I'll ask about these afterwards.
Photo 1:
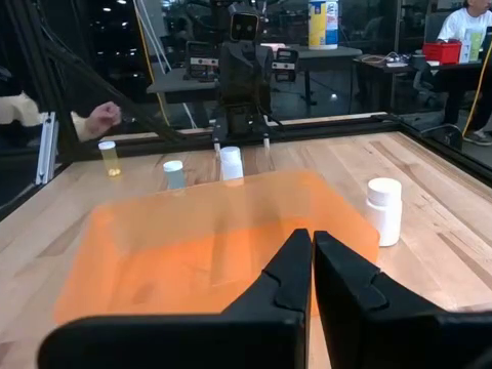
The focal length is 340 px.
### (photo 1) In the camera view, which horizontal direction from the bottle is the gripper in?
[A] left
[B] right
A

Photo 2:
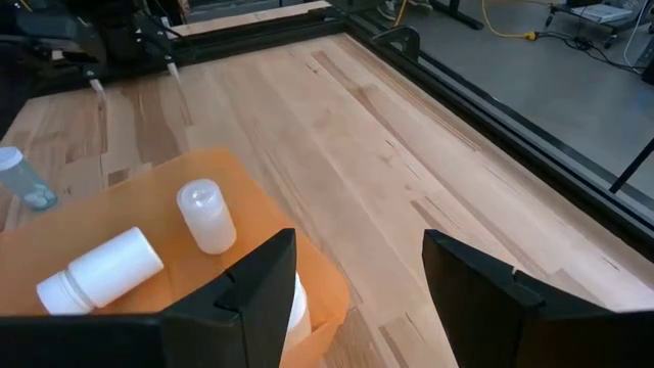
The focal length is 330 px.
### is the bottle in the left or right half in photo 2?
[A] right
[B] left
B

